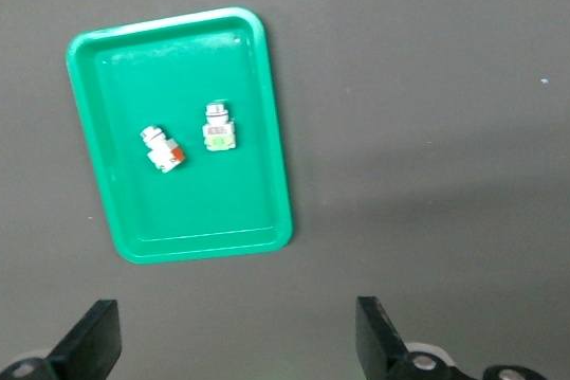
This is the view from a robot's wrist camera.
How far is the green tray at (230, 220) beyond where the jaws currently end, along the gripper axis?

Estimated 44.1 centimetres.

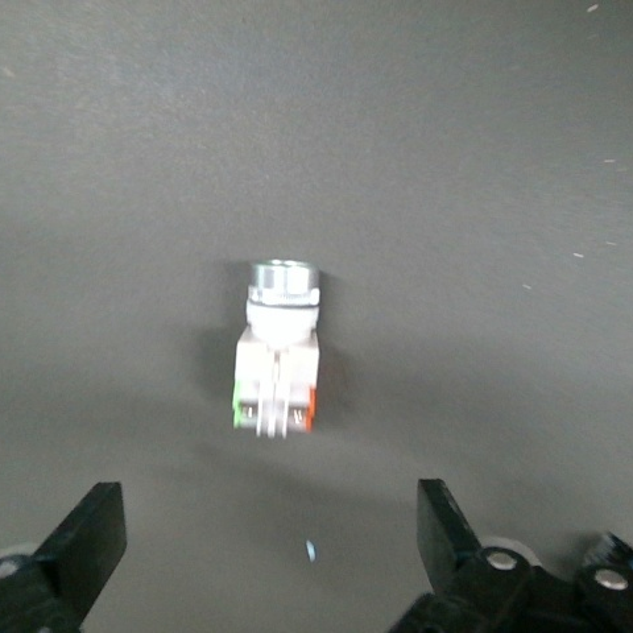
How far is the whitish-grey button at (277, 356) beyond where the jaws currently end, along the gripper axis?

Estimated 2.8 centimetres.

